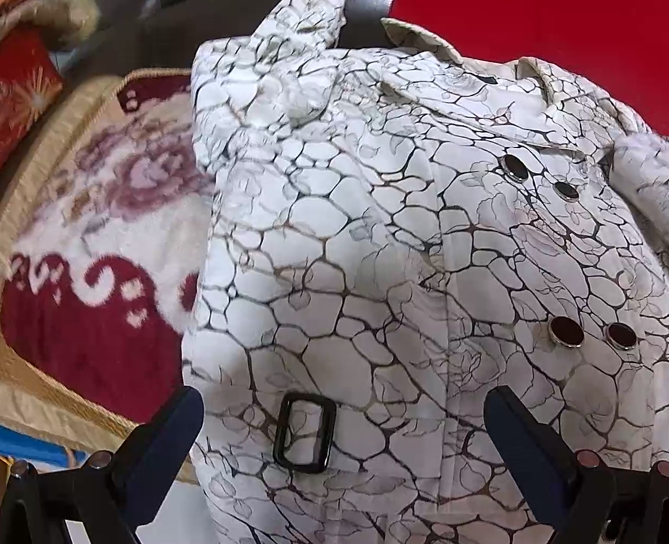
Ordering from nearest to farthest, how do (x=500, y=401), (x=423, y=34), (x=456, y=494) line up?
1. (x=500, y=401)
2. (x=456, y=494)
3. (x=423, y=34)

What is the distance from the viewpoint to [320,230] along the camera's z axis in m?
0.206

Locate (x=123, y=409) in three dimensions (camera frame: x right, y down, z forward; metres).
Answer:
(-0.163, 0.103, 0.200)

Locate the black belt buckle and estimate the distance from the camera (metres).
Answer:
(304,432), 0.154 metres

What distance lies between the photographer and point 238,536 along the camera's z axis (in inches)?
5.90

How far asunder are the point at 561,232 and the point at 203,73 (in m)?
0.302

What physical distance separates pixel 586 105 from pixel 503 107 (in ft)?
0.404

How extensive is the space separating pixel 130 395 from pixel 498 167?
1.061 ft

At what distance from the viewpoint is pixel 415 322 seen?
0.176 metres

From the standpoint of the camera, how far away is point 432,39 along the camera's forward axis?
0.921 ft

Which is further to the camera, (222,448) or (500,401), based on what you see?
(222,448)

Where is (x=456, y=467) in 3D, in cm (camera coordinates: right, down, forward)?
(6.0, 9.5, 13.4)

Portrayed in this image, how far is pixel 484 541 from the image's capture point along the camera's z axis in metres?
0.108

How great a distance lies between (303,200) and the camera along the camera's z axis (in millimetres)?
214

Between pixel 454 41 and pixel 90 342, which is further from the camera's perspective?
pixel 454 41

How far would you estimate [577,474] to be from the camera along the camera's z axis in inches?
2.01

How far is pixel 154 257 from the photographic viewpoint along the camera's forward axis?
235 mm

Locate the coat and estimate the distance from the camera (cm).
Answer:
[370,256], 19.8 cm

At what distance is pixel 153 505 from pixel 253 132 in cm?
22.8
